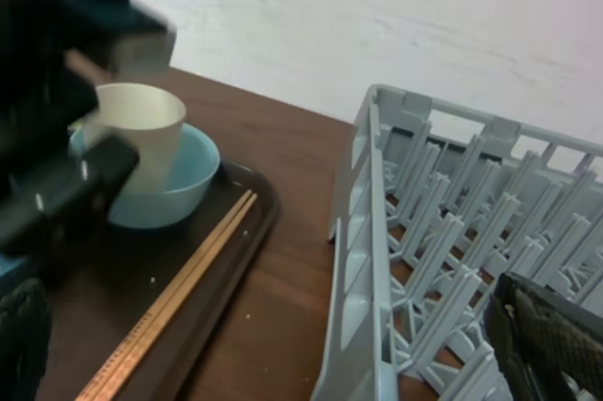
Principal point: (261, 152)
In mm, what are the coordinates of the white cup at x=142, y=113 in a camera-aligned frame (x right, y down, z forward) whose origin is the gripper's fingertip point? (-90, -64, 243)
